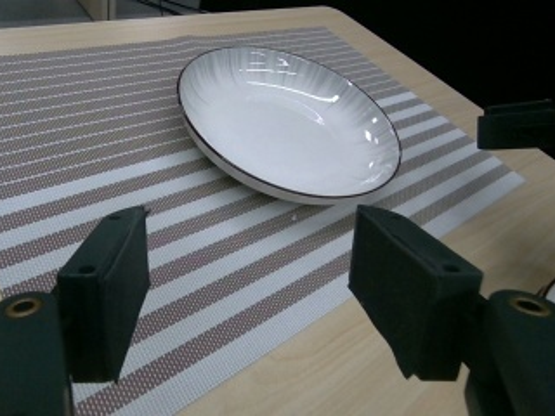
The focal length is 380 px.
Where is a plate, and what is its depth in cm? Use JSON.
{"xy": [287, 125], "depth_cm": 33.2}
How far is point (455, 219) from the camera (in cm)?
30.8
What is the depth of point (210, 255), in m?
0.23
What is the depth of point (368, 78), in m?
0.44
